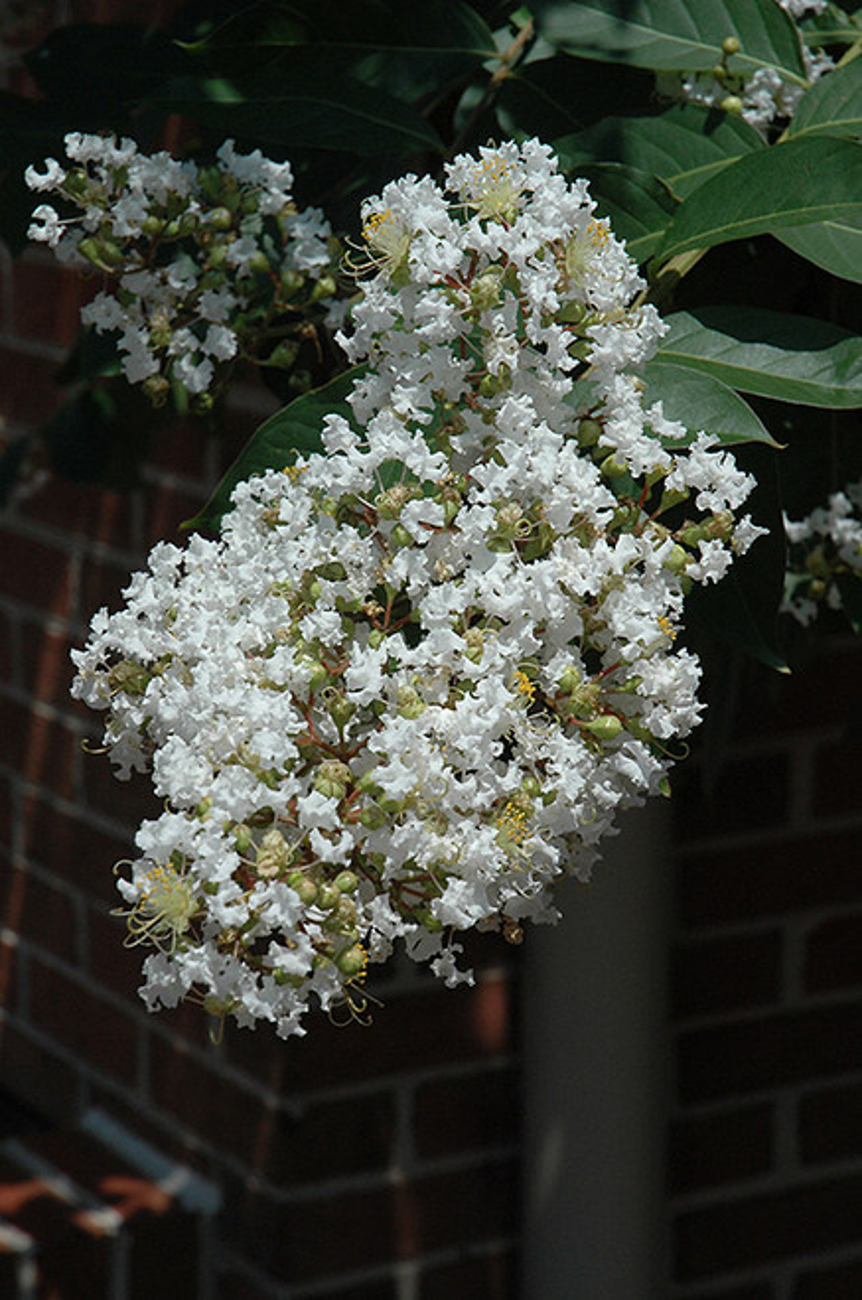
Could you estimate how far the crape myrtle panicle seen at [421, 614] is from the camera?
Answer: 71.9 centimeters.
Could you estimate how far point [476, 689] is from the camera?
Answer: 71.0 centimeters.
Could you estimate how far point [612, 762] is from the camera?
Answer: 73.6 centimeters.
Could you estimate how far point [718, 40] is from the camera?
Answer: 88.0 centimeters.
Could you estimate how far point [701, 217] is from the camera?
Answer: 79.9 centimeters.
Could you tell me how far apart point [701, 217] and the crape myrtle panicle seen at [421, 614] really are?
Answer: 16.3 centimeters.
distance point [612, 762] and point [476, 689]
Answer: 4.9 centimeters.
